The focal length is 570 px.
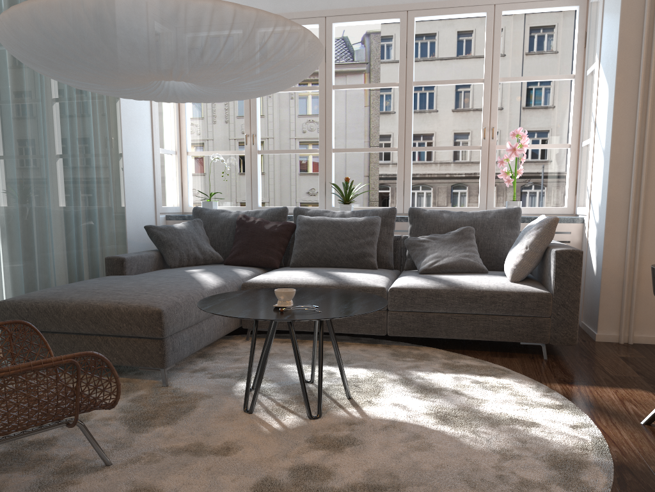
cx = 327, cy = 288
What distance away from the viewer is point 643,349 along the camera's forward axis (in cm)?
357

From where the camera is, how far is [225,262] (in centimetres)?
434

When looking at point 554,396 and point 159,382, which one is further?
point 159,382

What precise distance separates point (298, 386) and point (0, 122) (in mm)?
2245

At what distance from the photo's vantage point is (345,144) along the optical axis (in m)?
59.8

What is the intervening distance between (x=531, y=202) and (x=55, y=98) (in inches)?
2167

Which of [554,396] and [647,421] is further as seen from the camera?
[554,396]

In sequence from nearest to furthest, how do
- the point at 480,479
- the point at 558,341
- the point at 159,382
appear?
the point at 480,479, the point at 159,382, the point at 558,341

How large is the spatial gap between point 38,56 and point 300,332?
7.71ft

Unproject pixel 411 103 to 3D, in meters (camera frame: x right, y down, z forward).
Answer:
(0.70, -1.55, 4.74)

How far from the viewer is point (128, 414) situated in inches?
95.4

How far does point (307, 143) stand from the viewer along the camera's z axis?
61106 millimetres

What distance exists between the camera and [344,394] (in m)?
2.68

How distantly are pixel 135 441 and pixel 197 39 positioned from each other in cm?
155

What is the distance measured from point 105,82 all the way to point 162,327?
45.3 inches

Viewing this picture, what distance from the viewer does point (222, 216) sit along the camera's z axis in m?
4.59

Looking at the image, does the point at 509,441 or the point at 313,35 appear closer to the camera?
the point at 509,441

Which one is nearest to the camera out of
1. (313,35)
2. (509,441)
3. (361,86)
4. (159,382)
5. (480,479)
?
(480,479)

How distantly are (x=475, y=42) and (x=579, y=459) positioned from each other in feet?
194

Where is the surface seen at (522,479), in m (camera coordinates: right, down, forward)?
(0.64, 0.63, 1.86)

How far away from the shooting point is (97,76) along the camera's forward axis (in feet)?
8.11

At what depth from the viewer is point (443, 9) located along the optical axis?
4576 millimetres

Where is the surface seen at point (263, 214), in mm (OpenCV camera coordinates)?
(-509, -588, 4520)
